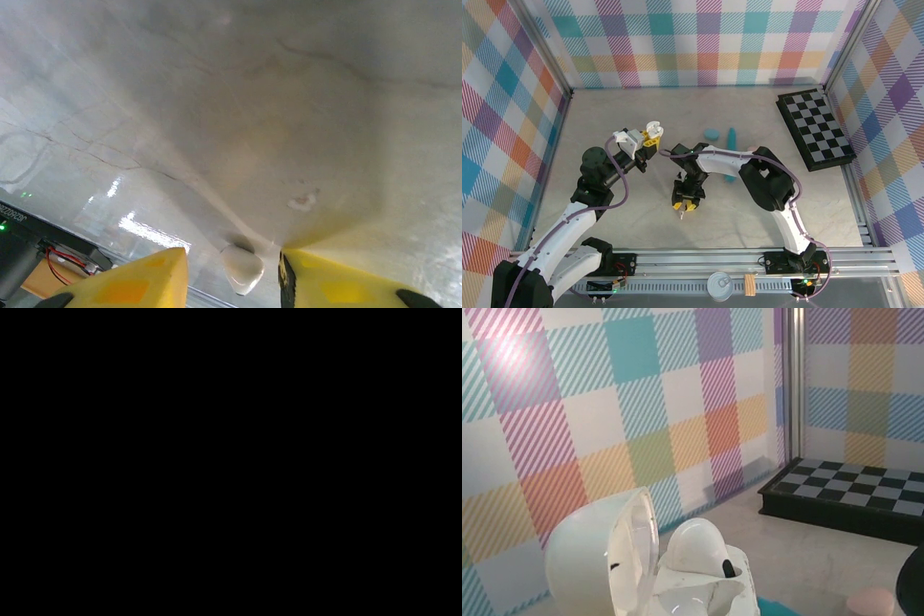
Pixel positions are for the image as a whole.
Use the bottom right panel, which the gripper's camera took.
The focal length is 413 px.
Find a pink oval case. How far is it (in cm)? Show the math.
Pixel: (868, 608)
Endpoints: (845, 608), (894, 608)
Apparent span = 894 - 845 = 49 px
Actual span ≈ 5.5 cm
Distance from the camera = focal length · actual span / apparent span = 413 · 5.5 / 49 = 46.4 cm
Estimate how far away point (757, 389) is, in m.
0.85
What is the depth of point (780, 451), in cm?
95.9
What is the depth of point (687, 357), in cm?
69.8
